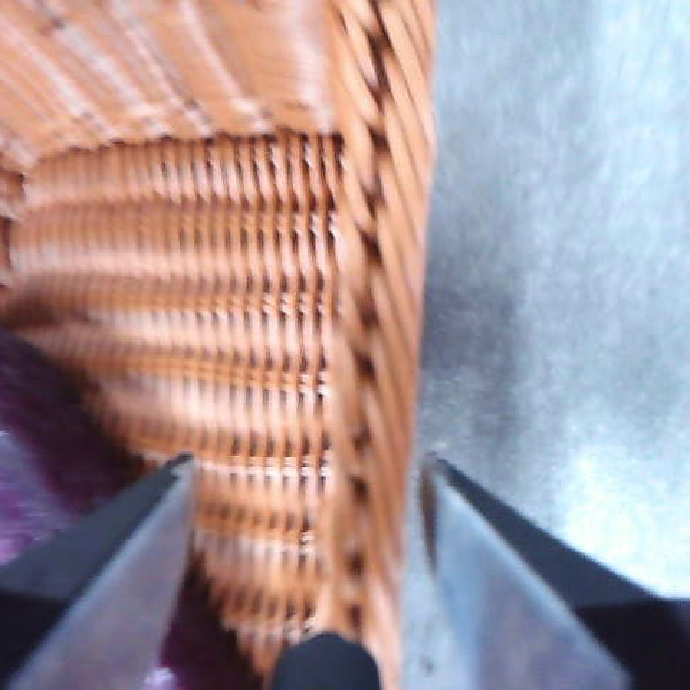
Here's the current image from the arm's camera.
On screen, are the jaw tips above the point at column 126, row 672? Yes.
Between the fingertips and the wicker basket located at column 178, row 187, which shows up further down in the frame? In the frame, the fingertips appear further down.
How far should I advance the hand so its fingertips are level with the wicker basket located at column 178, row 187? 97 mm or so.
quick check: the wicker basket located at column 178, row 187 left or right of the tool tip Left.
